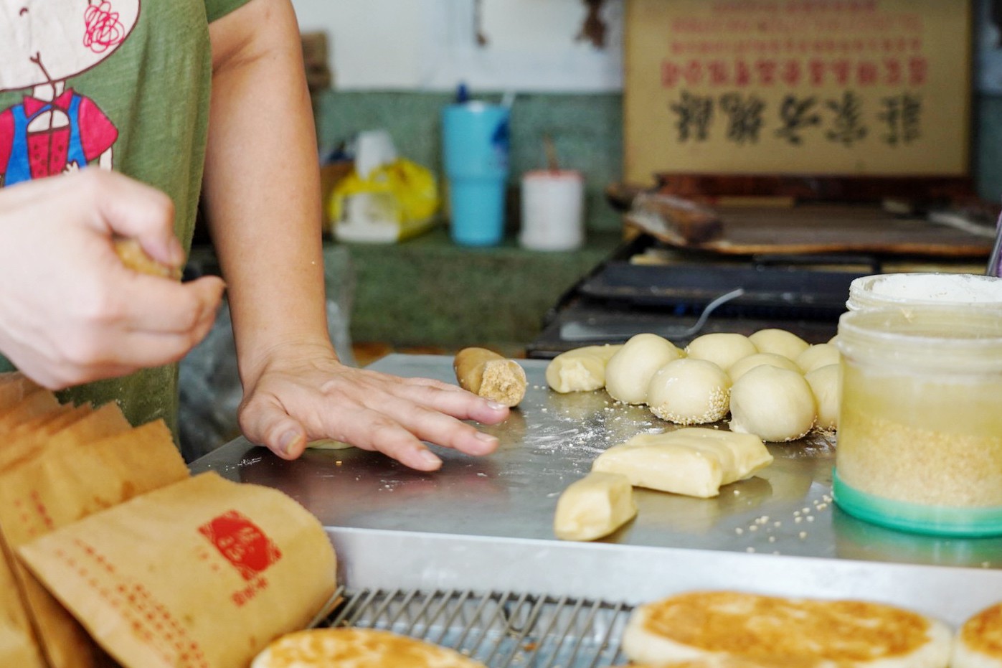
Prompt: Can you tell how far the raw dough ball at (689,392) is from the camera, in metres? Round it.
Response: 1.00 metres.

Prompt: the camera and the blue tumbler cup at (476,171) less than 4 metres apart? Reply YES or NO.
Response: YES.

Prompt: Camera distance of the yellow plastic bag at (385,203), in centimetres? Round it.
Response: 239 centimetres.

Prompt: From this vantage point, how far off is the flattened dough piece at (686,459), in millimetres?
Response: 875 millimetres.

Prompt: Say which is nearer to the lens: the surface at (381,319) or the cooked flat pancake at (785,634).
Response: The cooked flat pancake at (785,634).

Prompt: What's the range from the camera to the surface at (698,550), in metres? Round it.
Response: 0.80 metres.

